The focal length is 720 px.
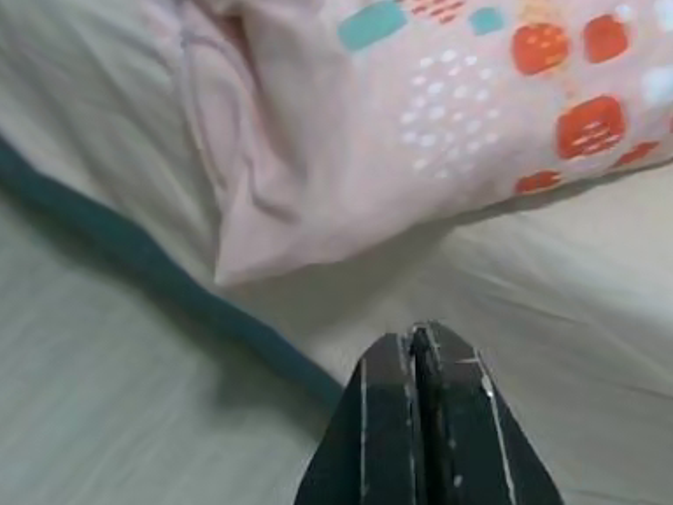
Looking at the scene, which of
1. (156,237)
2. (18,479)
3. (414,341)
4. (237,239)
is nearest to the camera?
(414,341)

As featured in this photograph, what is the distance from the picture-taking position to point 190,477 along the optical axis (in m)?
0.800

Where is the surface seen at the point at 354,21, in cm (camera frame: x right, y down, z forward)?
(1.0, -12.4, 37.9)

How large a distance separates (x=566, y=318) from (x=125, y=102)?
36.7 centimetres

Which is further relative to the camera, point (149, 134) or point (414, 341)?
point (149, 134)

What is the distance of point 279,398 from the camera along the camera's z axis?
2.773ft

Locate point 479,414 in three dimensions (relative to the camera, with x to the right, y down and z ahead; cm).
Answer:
(1.6, 1.8, 8.1)

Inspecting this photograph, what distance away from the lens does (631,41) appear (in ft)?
1.248

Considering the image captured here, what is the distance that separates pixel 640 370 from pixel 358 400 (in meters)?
0.377

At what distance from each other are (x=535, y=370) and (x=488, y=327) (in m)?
0.042

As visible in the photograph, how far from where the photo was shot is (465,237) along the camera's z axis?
0.433 m

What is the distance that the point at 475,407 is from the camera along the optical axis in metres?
0.082

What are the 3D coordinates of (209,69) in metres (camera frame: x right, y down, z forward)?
(-0.087, -0.126, 0.488)

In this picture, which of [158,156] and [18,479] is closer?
[158,156]

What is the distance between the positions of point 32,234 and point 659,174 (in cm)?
78.1

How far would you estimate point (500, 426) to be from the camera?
0.080 m

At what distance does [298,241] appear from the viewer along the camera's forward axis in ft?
1.300

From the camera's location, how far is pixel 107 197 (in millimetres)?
652

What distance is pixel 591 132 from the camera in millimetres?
381

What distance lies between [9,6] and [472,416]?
622mm

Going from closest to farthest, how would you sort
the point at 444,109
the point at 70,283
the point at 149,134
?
the point at 444,109 < the point at 149,134 < the point at 70,283

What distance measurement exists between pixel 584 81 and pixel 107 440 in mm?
668

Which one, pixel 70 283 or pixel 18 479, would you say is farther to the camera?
pixel 70 283
